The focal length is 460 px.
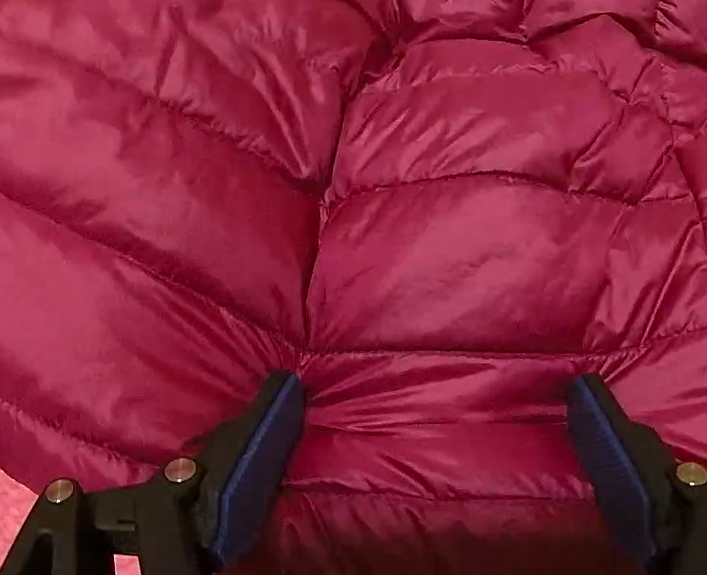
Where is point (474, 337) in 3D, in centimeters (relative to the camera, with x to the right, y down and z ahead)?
(3.0, 1.3, 11.1)

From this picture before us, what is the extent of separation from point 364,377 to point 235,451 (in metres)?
0.04

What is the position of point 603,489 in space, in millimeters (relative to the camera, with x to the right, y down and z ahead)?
(48, 42, 74)

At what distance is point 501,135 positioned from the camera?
127mm

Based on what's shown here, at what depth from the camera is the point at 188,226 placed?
12.0cm

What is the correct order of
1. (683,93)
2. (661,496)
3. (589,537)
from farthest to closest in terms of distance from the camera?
(683,93)
(589,537)
(661,496)

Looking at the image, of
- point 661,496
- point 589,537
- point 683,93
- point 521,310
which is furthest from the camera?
point 683,93

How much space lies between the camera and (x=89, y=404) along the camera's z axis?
0.10m

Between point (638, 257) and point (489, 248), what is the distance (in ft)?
0.15

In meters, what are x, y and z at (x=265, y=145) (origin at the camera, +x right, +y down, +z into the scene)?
(-0.029, -0.044, 0.138)

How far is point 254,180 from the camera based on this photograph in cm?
13.4

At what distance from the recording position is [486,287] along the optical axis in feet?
0.37

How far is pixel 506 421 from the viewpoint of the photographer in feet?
0.34

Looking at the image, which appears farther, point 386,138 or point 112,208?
point 386,138

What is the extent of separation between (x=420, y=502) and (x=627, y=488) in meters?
0.05

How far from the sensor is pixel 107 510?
6.6 centimetres

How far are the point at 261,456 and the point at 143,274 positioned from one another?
0.06 m

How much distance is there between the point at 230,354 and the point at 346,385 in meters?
0.03

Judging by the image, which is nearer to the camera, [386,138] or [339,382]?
[339,382]

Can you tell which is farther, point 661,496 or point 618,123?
point 618,123

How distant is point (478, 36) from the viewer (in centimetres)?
15.8

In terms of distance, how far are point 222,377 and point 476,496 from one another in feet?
0.23

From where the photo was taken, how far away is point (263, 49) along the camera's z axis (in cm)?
14.3
